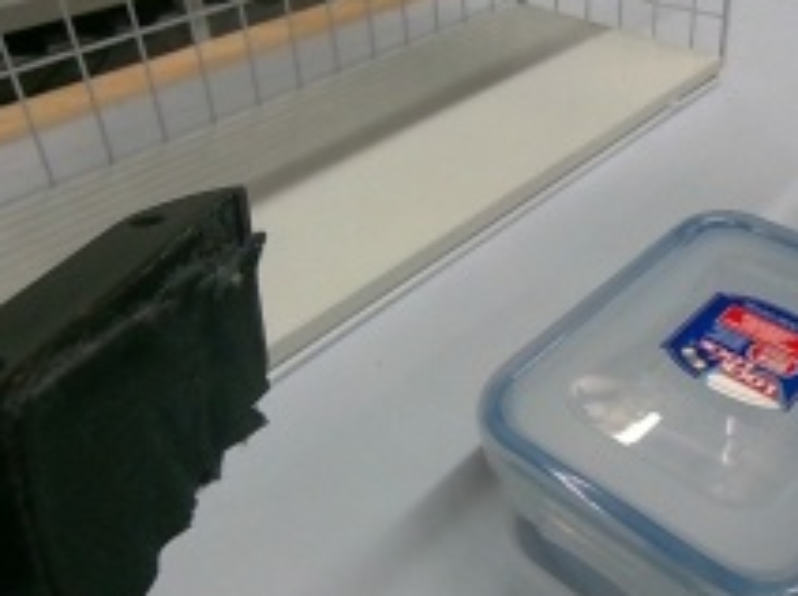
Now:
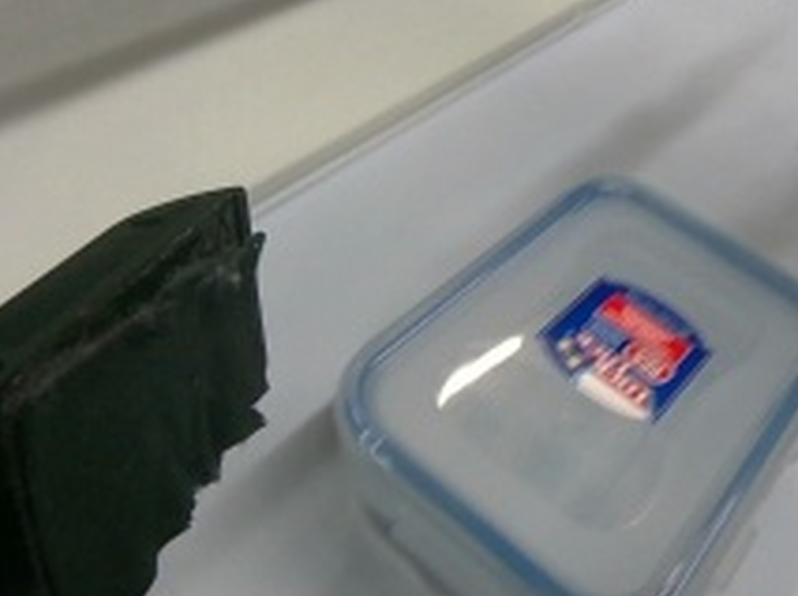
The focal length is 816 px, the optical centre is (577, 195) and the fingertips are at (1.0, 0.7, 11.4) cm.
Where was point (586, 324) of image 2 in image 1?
[708, 332]
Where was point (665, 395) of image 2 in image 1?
[794, 386]
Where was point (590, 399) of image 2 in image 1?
[720, 394]
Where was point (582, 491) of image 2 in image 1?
[722, 474]
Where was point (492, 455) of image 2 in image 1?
[629, 449]
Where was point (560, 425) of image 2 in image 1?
[692, 419]
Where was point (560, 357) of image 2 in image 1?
[686, 361]
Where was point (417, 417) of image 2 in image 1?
[554, 424]
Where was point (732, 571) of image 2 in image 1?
out of view
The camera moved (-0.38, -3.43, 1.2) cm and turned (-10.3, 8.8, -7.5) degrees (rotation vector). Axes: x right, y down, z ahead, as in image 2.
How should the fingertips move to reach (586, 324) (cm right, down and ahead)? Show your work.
Match in image 1: (708, 332)
Lens distortion: small
Without the rotation = (708, 332) rotated by (10.3, -8.8, 7.5) degrees = (572, 191)
Parallax in y = 191 − 324 = -133 px
Pixels from centre = 191 − 195 = -4 px
Depth = (focal length × move down − pixels from centre × move ahead) / parallax = (816 × (-3.43) − (-4) × 1.2) / (-133) = (-2798.88 − (-4.8)) / (-133) = -2794.08 / (-133) = 21.0 cm
Right of the camera = (x − centre x) × depth / focal length = (586 − 577) × 21.0 / 816 = 0.2 cm
Down from the camera = (y − centre y) × depth / focal length = (324 − 195) × 21.0 / 816 = 3.3 cm
From the fingertips = (right, down, depth) − fingertips = (0.2, 3.3, 21.0) − (1.0, 0.7, 11.4) = (-0.8, 2.6, 9.6) cm
Between the fingers? no
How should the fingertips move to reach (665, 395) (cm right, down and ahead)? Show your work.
Match in image 1: (794, 386)
Lens distortion: small
Without the rotation = (794, 386) rotated by (10.3, -8.8, 7.5) degrees = (644, 250)
Parallax in y = 250 − 395 = -145 px
Pixels from centre = 250 − 195 = 55 px
Depth = (focal length × move down − pixels from centre × move ahead) / parallax = (816 × (-3.43) − 55 × 1.2) / (-145) = (-2798.88 − 66) / (-145) = -2864.88 / (-145) = 19.8 cm
Right of the camera = (x − centre x) × depth / focal length = (665 − 577) × 19.8 / 816 = 2.1 cm
Down from the camera = (y − centre y) × depth / focal length = (395 − 195) × 19.8 / 816 = 4.9 cm
From the fingertips = (right, down, depth) − fingertips = (2.1, 4.9, 19.8) − (1.0, 0.7, 11.4) = (1.1, 4.2, 8.4) cm
Between the fingers? no
